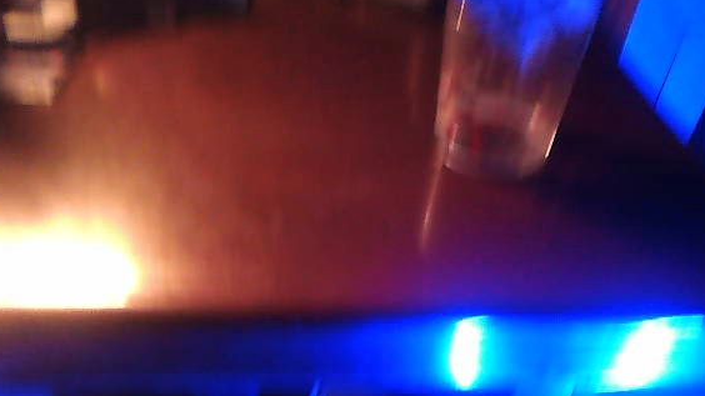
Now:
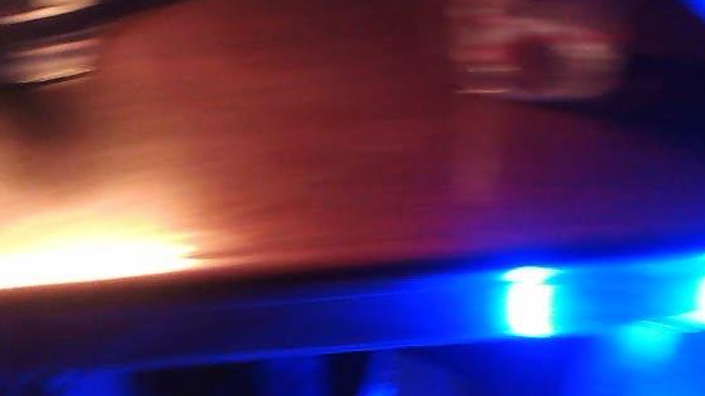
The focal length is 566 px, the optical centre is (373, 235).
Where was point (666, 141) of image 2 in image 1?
[595, 225]
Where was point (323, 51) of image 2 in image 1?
[296, 101]
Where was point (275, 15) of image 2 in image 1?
[254, 58]
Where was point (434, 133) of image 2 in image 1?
[391, 194]
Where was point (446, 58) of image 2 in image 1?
[410, 121]
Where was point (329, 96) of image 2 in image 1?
[298, 147]
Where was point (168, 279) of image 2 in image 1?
[127, 315]
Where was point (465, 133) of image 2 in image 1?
[419, 197]
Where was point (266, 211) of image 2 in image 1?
[228, 256]
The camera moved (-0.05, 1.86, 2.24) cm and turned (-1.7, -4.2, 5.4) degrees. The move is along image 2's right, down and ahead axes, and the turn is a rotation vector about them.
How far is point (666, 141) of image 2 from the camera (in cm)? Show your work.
In image 1: (595, 225)
Lens distortion: small
With the camera's turn undone = (595, 225) rotated by (1.7, 4.2, -5.4) degrees = (642, 184)
Parallax in y = 184 - 141 = 43 px
Pixels from centre = 184 - 235 = -51 px
Depth = (focal length * move down - pixels from centre * move ahead) / parallax = (566 * 1.86 - (-51) * 2.24) / 43 = (1052.76 - (-114.24)) / 43 = 1167 / 43 = 27.1 cm
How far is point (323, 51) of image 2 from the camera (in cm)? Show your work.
In image 1: (296, 101)
Lens distortion: small
With the camera's turn undone = (296, 101) rotated by (1.7, 4.2, -5.4) degrees = (324, 90)
Parallax in y = 90 - 51 = 39 px
Pixels from centre = 90 - 235 = -145 px
Depth = (focal length * move down - pixels from centre * move ahead) / parallax = (566 * 1.86 - (-145) * 2.24) / 39 = (1052.76 - (-324.8)) / 39 = 1377.56 / 39 = 35.3 cm
